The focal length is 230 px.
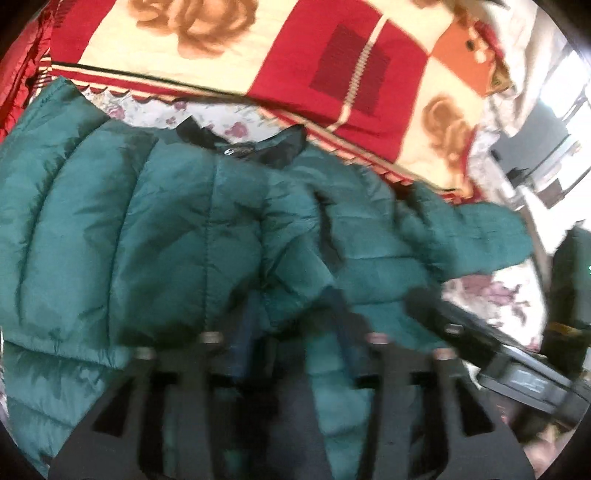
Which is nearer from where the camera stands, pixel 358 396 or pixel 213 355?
pixel 213 355

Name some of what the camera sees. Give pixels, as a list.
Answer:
- teal puffer jacket (129, 229)
- rose blanket (207, 44)

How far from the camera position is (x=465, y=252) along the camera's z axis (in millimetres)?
233

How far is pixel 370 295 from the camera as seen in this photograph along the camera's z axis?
183mm

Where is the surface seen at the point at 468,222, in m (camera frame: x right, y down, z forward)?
(0.326, -0.036, 0.329)

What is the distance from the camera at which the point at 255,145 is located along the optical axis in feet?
0.852

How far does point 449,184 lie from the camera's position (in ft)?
1.253

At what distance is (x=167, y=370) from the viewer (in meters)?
0.059

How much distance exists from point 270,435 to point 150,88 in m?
0.351

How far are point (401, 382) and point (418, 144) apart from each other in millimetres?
422

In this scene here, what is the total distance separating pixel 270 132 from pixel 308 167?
8.0cm

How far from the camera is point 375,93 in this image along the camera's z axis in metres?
0.289

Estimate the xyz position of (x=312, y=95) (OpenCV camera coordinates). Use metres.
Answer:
(0.027, -0.199, 0.264)

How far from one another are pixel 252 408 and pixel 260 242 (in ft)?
0.336

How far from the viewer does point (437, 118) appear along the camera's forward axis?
331 mm

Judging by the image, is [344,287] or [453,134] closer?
[344,287]

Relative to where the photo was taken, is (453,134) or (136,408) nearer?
(136,408)

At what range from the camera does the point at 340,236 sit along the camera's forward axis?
21.5cm
